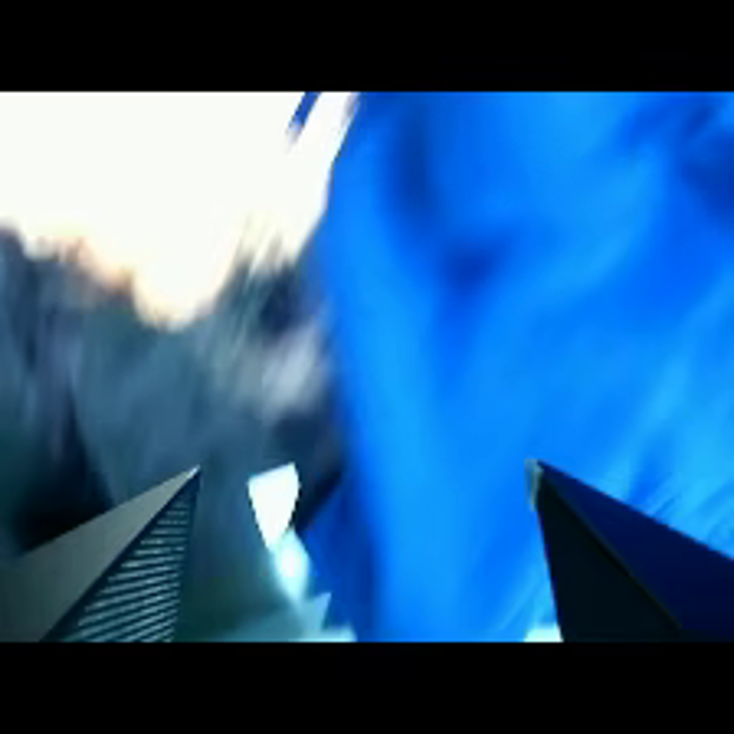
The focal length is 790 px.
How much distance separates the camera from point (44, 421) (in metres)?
0.26
